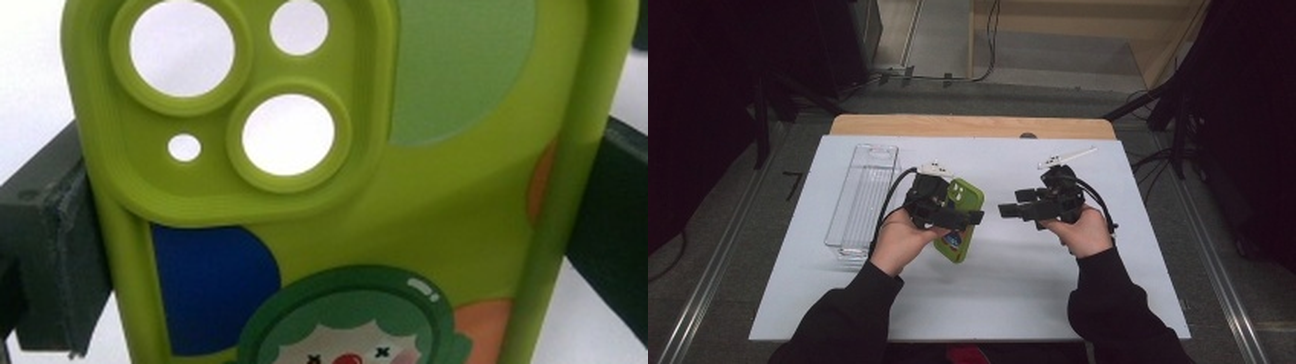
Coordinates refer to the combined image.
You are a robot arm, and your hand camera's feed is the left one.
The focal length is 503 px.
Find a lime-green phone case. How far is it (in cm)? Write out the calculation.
Location: (351, 189)
Edges: (83, 151), (596, 151)
Size in the image = 596 − 83 = 513 px
True size ≈ 7.4 cm
Distance from the camera = focal length × true size ÷ size in the image = 503 × 7.4 ÷ 513 = 7.3 cm
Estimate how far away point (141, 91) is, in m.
0.064
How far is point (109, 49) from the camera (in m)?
0.062
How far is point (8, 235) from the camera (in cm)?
6.5
